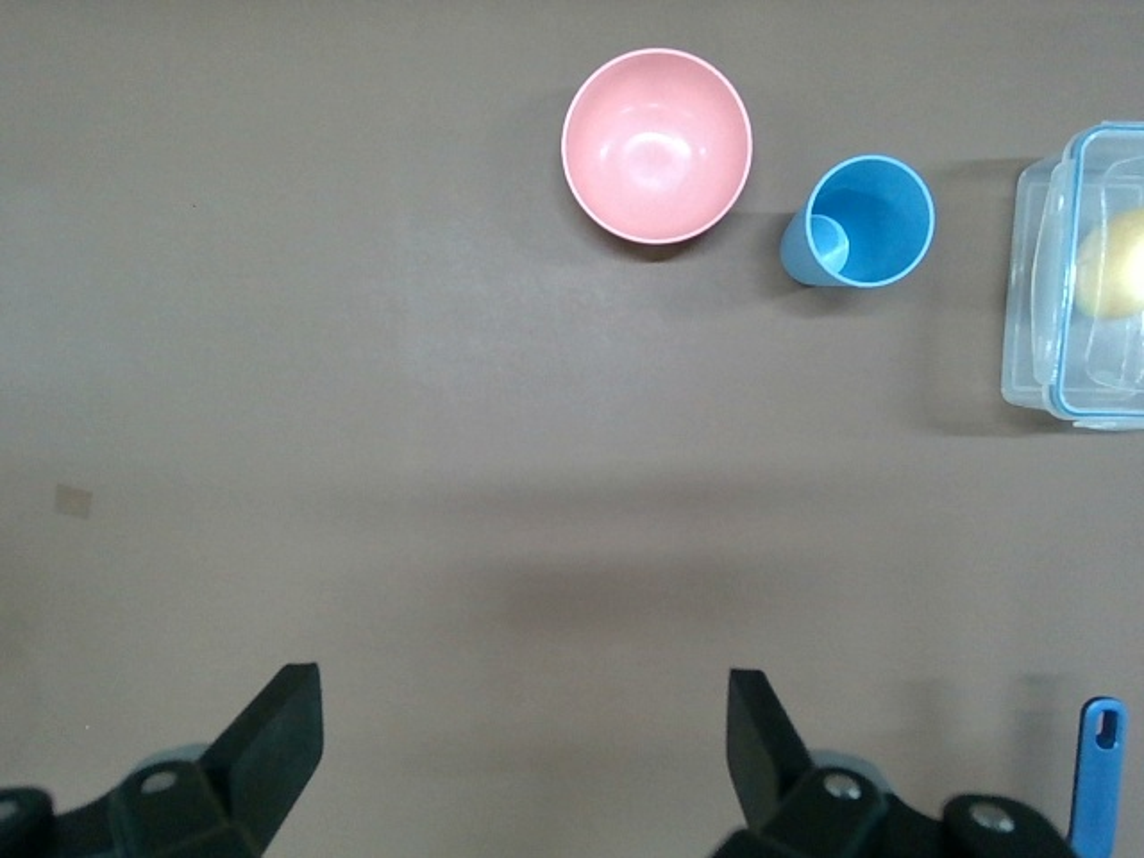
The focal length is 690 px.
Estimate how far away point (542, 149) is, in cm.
54.0
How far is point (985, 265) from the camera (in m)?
0.545
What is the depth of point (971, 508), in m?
0.562
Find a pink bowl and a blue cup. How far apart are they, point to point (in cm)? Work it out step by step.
Pink bowl: at (656, 126), depth ≈ 52.0 cm
Blue cup: at (860, 233), depth ≈ 51.6 cm
Gap across the image ≈ 17.3 cm
Depth gap = 52.0 − 51.6 = 0.4 cm
Distance = √(gap across the image² + depth gap²) = √(17.3² + 0.4²) = 17.3 cm
